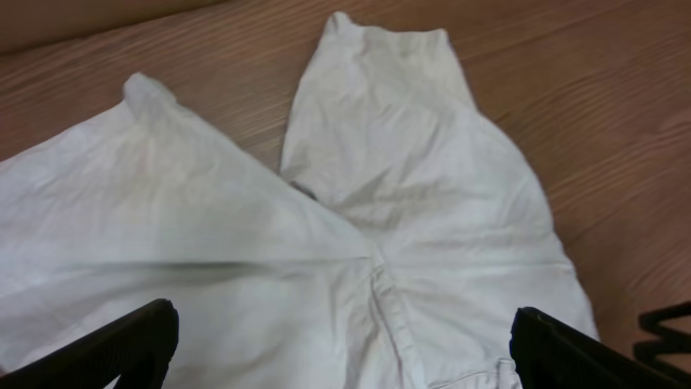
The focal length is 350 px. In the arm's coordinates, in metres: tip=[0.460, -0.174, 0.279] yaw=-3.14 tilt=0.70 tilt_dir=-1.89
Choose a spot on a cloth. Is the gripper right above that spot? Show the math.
Cloth: pixel (351, 285)
Going straight down, the gripper lands at: (274, 281)
Error right in the picture ≈ 0.084 m
Error up in the picture ≈ -0.004 m
Picture right, in the arm's axes = (cos(yaw), sin(yaw)) = (cos(-3.14), sin(-3.14)) = (-1.000, -0.002)
Picture up, in the arm's axes = (-sin(yaw), cos(yaw)) = (0.002, -1.000)
Move = error right * picture right + error up * picture up = 0.084 * (-1.000, -0.002) + (-0.004) * (0.002, -1.000) = (-0.084, 0.004) m
New position = tip + move = (0.460, -0.174) + (-0.084, 0.004) = (0.376, -0.170) m
Distance to move = sqrt((-0.084)^2 + 0.004^2) = 0.084 m
Lined up (within 0.02 m)? 0.084 >= 0.02, so no
